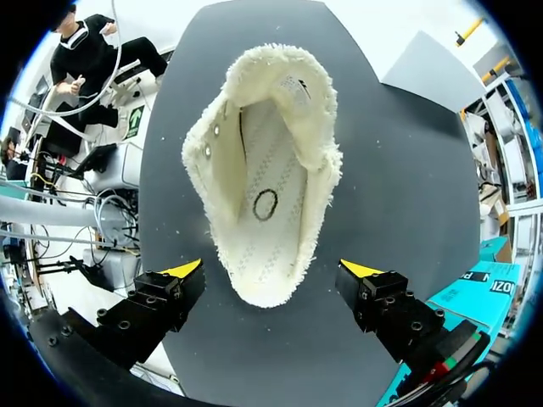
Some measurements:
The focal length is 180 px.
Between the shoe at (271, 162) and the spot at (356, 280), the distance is 5.5 in.
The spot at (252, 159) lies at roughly 7.2 in from the camera.
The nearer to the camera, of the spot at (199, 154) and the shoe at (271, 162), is the spot at (199, 154).
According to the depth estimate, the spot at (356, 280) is 3.2 in from the camera.
